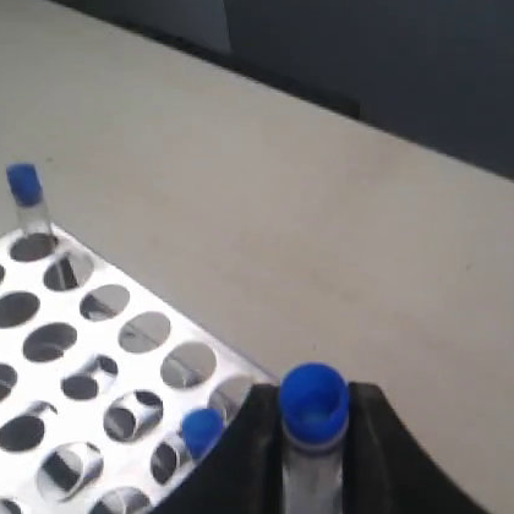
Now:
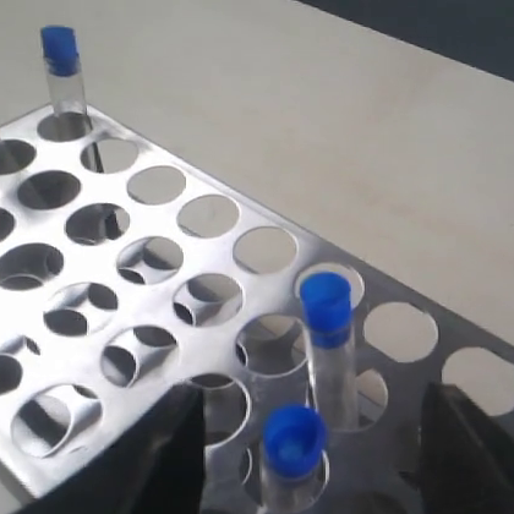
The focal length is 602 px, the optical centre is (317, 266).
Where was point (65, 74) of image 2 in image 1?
[30, 204]
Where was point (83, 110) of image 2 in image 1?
[49, 231]
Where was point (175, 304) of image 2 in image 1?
[107, 418]
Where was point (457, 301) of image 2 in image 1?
[397, 388]
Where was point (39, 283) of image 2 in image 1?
out of view
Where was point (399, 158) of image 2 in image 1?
[358, 245]
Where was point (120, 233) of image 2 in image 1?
[67, 351]
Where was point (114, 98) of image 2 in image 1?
[102, 192]
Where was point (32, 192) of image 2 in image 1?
out of view
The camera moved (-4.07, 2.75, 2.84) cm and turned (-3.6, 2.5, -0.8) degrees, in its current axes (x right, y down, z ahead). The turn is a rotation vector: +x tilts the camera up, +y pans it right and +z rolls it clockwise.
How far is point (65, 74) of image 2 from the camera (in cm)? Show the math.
Same point in image 1: (30, 204)
Lens distortion: small
Corrected for the turn = (30, 204) rotated by (3.6, -2.5, 0.8) degrees = (-4, 159)
Parallax in y = 159 - 74 = 85 px
Pixels from centre = 159 - 266 = -107 px
Depth = (focal length × move down - pixels from centre × move ahead) / parallax = (602 × 2.75 - (-107) × 2.84) / 85 = (1655.5 - (-303.88)) / 85 = 1959.38 / 85 = 23.1 cm
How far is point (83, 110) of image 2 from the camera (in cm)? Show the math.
Same point in image 1: (49, 231)
Lens distortion: small
Corrected for the turn = (49, 231) rotated by (3.6, -2.5, 0.8) degrees = (16, 188)
Parallax in y = 188 - 110 = 78 px
Pixels from centre = 188 - 266 = -78 px
Depth = (focal length × move down - pixels from centre × move ahead) / parallax = (602 × 2.75 - (-78) × 2.84) / 78 = (1655.5 - (-221.52)) / 78 = 1877.02 / 78 = 24.1 cm
